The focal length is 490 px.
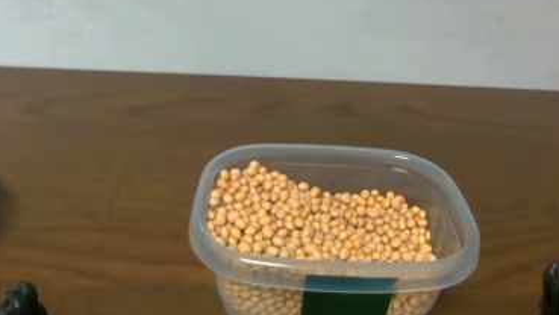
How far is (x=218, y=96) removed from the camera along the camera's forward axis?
1.861 feet

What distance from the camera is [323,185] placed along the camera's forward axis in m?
0.34

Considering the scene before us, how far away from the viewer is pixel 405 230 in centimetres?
31.3

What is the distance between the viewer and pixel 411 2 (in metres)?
0.58

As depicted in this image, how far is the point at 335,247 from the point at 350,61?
377 millimetres

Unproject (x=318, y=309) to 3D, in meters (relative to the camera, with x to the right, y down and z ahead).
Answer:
(0.021, 0.083, 0.268)

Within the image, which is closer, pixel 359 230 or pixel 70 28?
pixel 359 230

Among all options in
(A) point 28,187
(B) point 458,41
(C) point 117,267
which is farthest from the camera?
(B) point 458,41

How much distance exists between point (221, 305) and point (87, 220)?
13.1cm

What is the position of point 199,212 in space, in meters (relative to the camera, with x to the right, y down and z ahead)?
(-0.044, 0.030, 0.271)

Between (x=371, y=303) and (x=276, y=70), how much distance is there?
1.322 ft

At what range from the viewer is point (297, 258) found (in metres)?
0.27

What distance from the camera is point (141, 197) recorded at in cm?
39.8

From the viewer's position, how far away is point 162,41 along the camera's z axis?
1.942 ft

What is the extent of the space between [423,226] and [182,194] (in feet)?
0.64

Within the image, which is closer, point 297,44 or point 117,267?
point 117,267

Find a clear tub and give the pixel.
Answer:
(335, 255)

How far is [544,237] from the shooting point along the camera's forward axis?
387 millimetres
